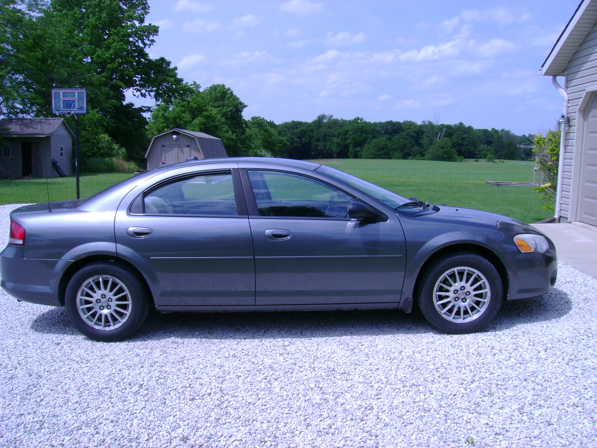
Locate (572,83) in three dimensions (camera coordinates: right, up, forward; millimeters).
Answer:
(5514, 2823, 10094)

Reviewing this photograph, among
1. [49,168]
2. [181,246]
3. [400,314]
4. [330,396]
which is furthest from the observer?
[49,168]

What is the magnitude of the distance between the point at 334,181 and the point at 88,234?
7.04ft

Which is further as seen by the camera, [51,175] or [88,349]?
[51,175]

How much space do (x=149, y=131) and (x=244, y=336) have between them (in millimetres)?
52527

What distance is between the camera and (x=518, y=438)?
9.23ft

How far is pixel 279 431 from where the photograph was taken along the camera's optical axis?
9.55ft

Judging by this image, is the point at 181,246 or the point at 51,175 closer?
the point at 181,246

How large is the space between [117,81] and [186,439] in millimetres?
49626

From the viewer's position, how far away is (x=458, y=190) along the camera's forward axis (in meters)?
25.0

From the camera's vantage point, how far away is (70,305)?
4.25 meters

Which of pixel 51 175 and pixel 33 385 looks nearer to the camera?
pixel 33 385

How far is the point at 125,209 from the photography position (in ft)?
14.1

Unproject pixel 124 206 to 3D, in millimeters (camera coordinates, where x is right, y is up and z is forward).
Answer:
(-1503, 149, 4316)

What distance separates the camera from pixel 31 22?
107ft

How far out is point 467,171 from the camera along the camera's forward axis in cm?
5331

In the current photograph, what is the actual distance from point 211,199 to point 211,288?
30.8 inches

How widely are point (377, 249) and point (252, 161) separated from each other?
1392 mm

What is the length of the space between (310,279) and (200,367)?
3.71ft

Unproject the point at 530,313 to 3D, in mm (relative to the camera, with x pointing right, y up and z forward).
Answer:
(2293, -878, 4945)

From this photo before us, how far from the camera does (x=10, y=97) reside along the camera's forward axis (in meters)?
30.5

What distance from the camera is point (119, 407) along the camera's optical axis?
3.22 metres

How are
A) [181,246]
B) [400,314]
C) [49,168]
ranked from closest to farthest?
[181,246]
[400,314]
[49,168]
